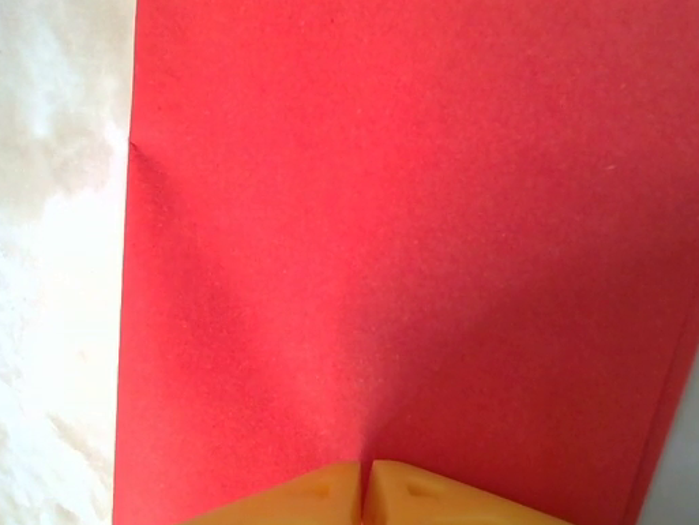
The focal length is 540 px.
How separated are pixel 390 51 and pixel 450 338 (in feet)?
0.13

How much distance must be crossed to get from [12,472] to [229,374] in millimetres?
116

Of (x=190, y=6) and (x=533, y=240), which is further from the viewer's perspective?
(x=190, y=6)

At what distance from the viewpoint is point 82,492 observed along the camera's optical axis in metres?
0.14

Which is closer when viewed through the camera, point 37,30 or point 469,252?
point 469,252

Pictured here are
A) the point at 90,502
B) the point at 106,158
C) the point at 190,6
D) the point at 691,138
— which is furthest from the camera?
the point at 90,502

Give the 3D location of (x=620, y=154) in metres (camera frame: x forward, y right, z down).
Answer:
(0.059, 0.030, -0.012)

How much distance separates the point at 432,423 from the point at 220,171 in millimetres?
53

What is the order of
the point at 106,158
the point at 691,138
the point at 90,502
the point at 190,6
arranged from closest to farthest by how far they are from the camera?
the point at 691,138
the point at 190,6
the point at 106,158
the point at 90,502

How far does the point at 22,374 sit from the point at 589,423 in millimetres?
148

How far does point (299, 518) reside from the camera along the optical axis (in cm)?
6.9

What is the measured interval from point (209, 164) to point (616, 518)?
81 mm

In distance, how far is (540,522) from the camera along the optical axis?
66mm

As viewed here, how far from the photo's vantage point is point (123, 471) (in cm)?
12.8

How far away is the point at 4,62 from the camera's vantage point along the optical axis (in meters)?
0.12

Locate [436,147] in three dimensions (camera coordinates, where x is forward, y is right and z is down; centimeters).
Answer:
(7.0, 1.1, -1.5)

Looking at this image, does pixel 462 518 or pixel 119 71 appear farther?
pixel 119 71

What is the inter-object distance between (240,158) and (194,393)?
0.05 metres

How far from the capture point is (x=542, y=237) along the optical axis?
6.5 cm

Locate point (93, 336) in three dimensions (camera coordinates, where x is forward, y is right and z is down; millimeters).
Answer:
(126, -60, 17)

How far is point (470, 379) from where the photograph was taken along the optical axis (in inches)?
2.90

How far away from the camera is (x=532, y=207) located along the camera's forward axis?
0.07 metres

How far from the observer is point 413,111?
71mm
